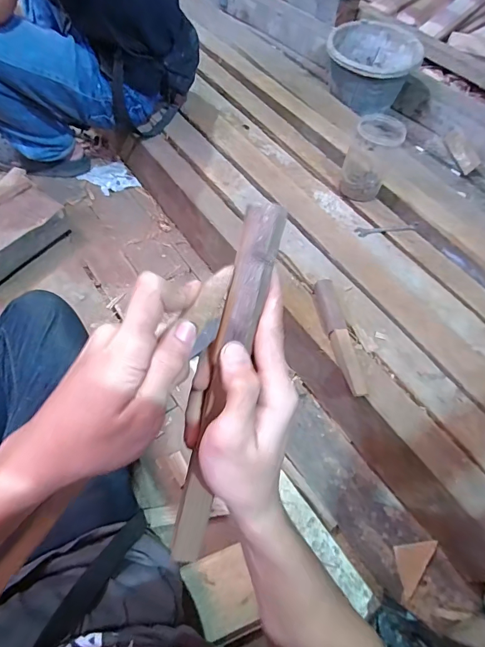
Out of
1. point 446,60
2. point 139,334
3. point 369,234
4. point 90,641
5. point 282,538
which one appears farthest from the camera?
point 446,60

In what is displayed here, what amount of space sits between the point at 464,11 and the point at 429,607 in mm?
2286

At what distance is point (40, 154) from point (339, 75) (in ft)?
3.138

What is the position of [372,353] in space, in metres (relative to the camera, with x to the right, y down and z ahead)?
(0.225, 0.052, 0.667)

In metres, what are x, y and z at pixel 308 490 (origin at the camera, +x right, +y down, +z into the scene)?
(0.113, 0.286, 0.653)

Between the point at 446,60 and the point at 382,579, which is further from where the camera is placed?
the point at 446,60

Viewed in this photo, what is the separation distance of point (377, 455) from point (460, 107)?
3.984ft

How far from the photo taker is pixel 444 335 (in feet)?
2.333

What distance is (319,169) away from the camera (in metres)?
0.944

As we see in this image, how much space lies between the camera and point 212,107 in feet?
3.546

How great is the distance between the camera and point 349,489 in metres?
0.658

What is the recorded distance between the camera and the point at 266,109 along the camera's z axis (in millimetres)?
1144

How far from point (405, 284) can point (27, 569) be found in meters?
0.748

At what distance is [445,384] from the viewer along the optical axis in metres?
0.649

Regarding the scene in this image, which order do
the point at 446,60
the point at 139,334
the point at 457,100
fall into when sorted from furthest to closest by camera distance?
the point at 446,60, the point at 457,100, the point at 139,334

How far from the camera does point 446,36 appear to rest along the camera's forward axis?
167.8cm

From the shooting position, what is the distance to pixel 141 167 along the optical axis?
3.283ft

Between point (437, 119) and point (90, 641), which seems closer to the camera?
point (90, 641)

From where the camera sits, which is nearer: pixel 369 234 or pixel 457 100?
pixel 369 234

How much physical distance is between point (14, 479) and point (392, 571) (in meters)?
0.608

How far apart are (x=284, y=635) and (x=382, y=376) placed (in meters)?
0.441

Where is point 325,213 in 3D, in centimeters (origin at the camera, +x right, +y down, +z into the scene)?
(18.7, -24.8, 86.2)

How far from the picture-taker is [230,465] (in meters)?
0.221
